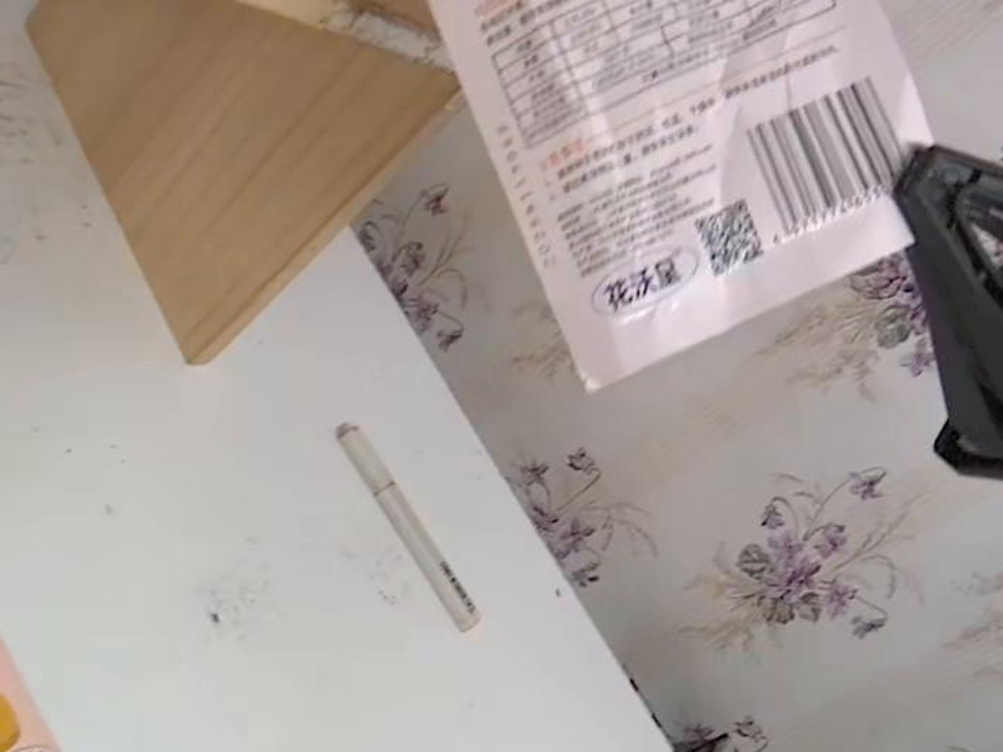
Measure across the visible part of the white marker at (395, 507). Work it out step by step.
Real span ≈ 13.4 cm
Edges: (342, 424), (472, 626)
Span in the image = sqrt((472 - 342)^2 + (626 - 424)^2) = 240 px
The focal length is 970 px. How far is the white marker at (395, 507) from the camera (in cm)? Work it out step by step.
Distance from the camera = focal length * real span / span in the image = 970 * 13.4 / 240 = 54.2 cm
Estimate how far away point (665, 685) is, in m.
0.766
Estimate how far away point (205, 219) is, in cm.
47.1
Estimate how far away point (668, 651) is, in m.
0.757
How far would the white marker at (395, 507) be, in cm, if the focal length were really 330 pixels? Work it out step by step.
Distance from the camera = focal length * real span / span in the image = 330 * 13.4 / 240 = 18.4 cm
